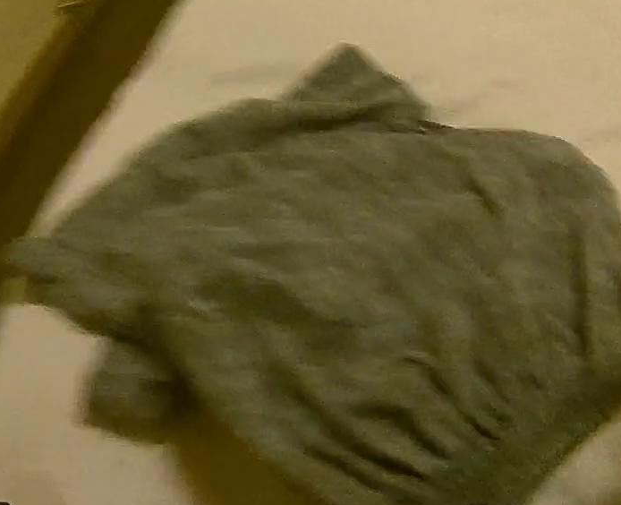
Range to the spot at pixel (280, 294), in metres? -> Approximately 0.258 m.
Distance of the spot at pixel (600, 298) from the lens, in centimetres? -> Approximately 26.0 cm.
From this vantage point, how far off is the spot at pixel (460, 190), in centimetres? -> Approximately 30.9 cm.
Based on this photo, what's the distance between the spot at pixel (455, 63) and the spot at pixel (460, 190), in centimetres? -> Approximately 17.8 cm.
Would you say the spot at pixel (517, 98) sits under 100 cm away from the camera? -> Yes.
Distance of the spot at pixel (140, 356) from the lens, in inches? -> Approximately 11.2 in.
